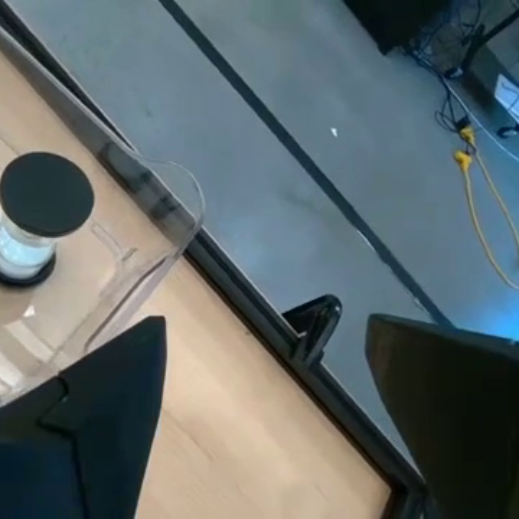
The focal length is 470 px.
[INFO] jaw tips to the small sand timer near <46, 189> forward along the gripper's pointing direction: 14.2 centimetres
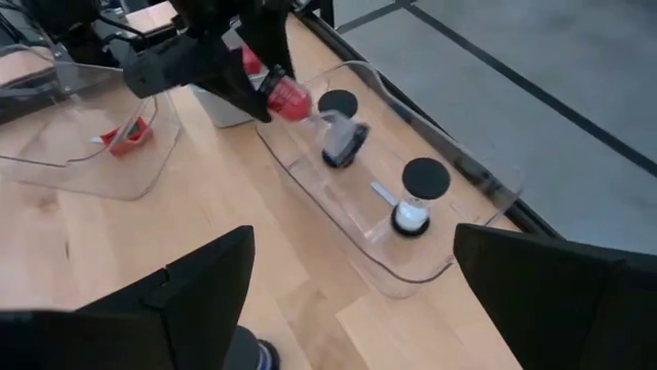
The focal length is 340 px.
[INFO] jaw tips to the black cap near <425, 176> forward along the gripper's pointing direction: 21.4 centimetres
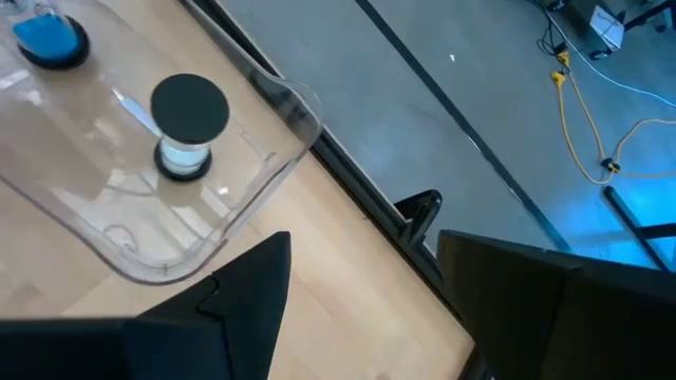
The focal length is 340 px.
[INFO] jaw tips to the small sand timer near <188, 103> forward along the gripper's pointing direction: 12.5 centimetres
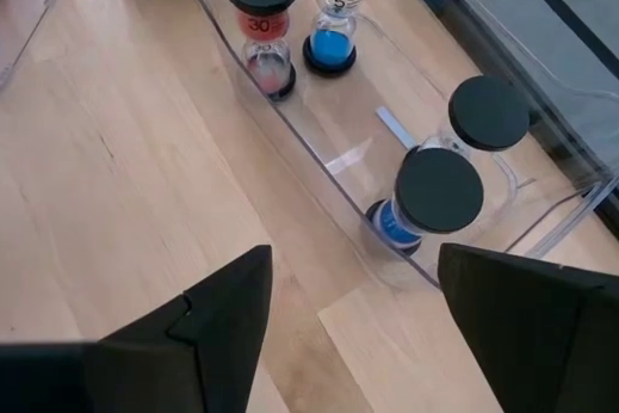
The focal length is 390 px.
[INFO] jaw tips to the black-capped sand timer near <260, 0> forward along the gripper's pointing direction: 15.5 centimetres
